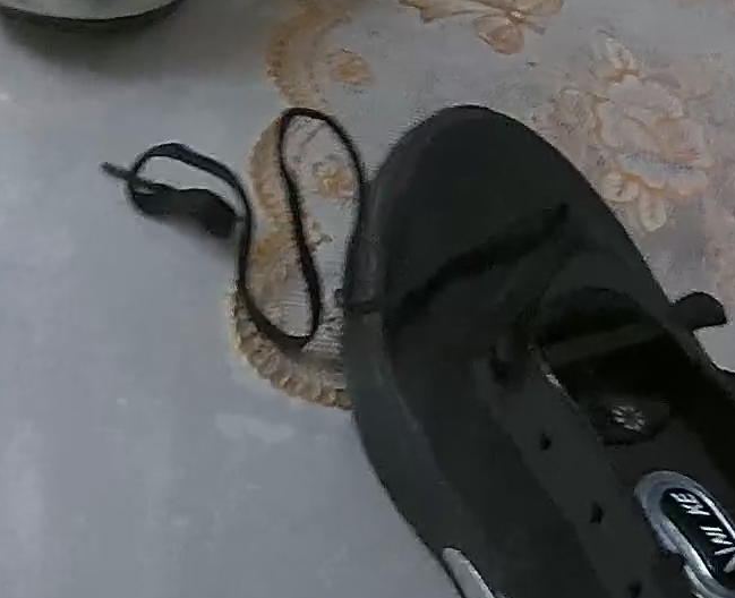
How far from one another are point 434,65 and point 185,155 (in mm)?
117

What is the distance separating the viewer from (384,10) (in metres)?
0.364

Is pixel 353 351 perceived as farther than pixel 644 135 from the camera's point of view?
No

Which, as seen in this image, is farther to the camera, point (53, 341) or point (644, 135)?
point (644, 135)

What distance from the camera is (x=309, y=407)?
0.272 m

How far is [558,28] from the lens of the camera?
0.387m

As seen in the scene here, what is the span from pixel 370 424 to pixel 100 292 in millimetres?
102

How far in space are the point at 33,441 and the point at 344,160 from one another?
15.3cm

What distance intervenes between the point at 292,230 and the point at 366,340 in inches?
2.61

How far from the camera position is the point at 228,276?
0.940 ft

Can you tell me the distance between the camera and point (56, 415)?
9.91 inches

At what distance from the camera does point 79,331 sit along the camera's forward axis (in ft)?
0.873

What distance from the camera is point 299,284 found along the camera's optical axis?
29.1 cm

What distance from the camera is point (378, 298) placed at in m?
0.251

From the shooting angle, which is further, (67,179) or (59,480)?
(67,179)

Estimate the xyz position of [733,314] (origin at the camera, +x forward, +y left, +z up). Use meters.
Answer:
(0.335, -0.154, -0.002)

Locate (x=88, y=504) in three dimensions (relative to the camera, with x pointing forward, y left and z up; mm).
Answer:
(242, 85, -60)

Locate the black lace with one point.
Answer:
(238, 224)
